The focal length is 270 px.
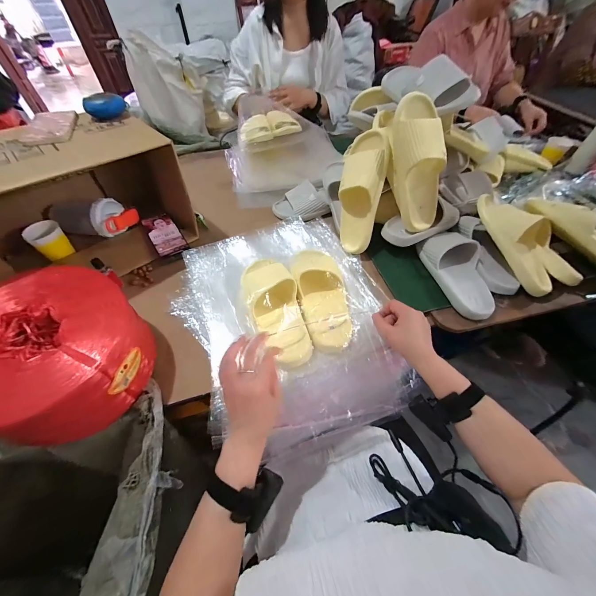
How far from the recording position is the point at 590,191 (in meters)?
0.909

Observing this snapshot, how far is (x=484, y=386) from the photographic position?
1371 mm

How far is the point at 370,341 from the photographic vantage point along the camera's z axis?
0.505 meters

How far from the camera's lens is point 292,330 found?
46.4 centimetres

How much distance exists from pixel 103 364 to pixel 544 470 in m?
0.605

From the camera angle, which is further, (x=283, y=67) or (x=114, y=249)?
(x=283, y=67)

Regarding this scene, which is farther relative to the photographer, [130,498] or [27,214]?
[27,214]

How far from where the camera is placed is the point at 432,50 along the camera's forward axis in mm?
1117

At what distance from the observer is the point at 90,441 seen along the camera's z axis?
0.426 metres

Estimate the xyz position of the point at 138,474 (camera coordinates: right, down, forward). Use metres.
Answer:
(-0.243, 0.270, 0.408)

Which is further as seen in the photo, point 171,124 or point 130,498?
point 171,124

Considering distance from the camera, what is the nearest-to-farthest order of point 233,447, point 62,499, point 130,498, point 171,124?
point 233,447 < point 130,498 < point 62,499 < point 171,124

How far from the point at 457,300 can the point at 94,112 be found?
0.920 m

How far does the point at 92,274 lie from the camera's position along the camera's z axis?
1.542ft

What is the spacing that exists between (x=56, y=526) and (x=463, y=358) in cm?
164.0

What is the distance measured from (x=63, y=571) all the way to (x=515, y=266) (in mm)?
1165

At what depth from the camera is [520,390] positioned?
4.092 feet

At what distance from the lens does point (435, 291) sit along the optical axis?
0.604 m

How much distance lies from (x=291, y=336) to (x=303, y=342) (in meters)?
0.026

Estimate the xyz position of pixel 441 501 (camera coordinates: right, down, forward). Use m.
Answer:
(0.207, 0.293, 0.386)

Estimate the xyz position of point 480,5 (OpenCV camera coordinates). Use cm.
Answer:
(74.4, -119.4, 109.1)

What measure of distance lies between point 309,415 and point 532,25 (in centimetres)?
273.3

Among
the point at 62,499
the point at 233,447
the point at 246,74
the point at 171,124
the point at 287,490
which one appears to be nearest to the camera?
the point at 233,447
